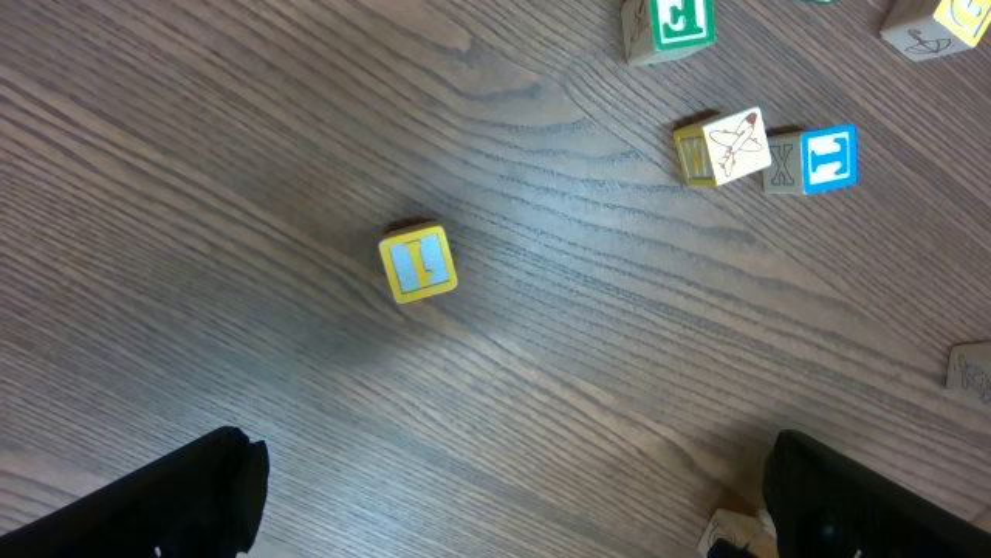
Query: Which way should the wooden cube at [720, 144] slide to get closer to the centre of the photo, left or right?
Options: left | right
Result: left
Query: From the camera's view, the wooden cube at [720, 144] is not on which side of the yellow cube at [414, 248]: left or right?
Options: right | left
Result: left
